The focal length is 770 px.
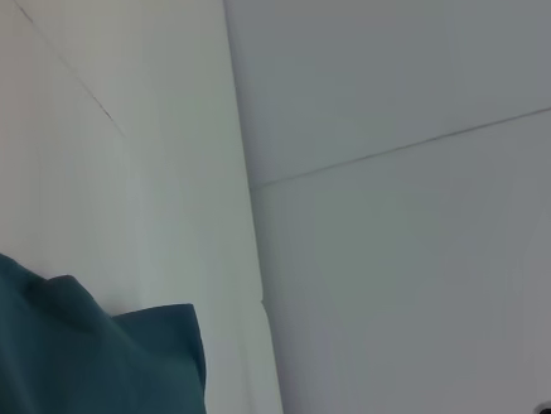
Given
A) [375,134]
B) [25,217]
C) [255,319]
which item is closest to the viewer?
[25,217]

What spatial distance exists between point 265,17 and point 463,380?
0.609 m

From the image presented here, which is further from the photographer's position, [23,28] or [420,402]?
[420,402]

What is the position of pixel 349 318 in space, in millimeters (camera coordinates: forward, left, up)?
(980, -95, -142)

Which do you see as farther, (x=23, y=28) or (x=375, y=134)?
(x=375, y=134)

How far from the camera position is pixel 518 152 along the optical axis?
3.339 feet

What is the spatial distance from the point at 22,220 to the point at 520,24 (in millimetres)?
868

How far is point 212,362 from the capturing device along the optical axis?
676mm

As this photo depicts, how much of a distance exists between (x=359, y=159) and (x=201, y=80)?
10.34 inches

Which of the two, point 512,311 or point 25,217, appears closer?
point 25,217

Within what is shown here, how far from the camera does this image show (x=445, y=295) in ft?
3.168

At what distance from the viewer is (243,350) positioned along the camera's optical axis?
809 mm

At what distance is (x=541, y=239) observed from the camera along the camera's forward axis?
3.176ft

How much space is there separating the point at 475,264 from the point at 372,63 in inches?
12.93

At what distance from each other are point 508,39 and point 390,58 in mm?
156

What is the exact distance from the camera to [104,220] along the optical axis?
50.8 centimetres

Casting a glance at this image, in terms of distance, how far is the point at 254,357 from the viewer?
0.848 meters

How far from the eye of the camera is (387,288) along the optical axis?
38.79 inches

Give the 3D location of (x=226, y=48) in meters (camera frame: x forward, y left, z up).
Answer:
(1.161, 0.074, 0.237)

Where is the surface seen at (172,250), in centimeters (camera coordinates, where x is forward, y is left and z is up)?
(64.2, 8.7, -3.7)

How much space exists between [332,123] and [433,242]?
227 millimetres

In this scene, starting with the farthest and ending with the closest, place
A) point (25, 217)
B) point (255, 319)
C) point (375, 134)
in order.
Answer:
point (375, 134), point (255, 319), point (25, 217)

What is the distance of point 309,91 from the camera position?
1.121 metres
